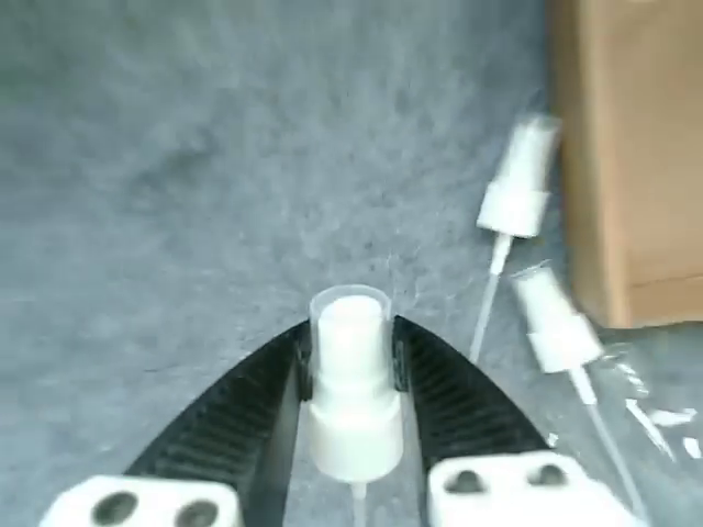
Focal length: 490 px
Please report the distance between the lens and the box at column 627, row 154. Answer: 19.7 centimeters
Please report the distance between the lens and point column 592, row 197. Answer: 16.7 centimeters
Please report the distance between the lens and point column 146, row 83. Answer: 21.3 centimeters
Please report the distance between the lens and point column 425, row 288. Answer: 22.0 centimeters
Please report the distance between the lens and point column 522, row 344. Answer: 22.0 centimeters
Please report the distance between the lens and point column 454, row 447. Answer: 8.6 centimeters
